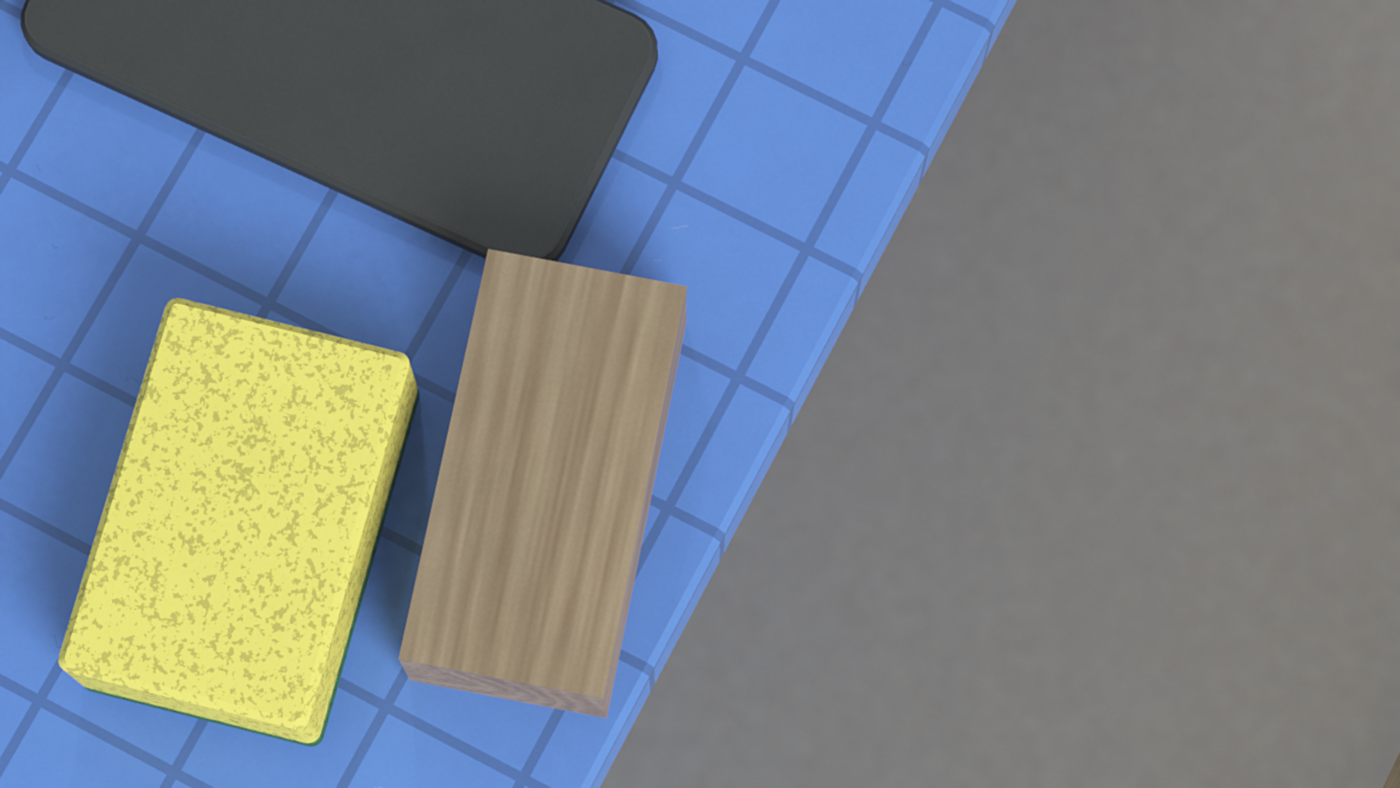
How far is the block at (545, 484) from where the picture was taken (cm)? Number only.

77.0

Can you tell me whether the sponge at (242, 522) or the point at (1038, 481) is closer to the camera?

sponge at (242, 522)

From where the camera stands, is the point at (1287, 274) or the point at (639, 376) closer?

point at (639, 376)

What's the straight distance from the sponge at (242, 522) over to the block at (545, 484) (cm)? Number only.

7.5

